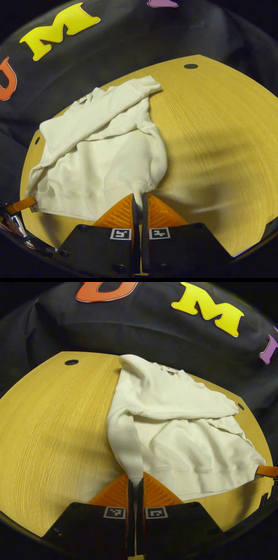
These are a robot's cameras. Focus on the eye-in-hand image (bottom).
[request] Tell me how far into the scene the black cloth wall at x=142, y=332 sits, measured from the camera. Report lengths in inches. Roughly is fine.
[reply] about 16 in
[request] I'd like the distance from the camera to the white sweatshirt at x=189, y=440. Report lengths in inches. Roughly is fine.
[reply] about 9 in
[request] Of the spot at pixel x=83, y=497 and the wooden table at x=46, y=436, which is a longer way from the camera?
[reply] the wooden table at x=46, y=436
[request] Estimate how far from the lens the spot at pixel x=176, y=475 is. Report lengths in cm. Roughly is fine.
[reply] about 18 cm
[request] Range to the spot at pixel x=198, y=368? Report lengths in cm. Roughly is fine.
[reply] about 51 cm
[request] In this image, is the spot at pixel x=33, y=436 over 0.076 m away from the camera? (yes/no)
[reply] yes
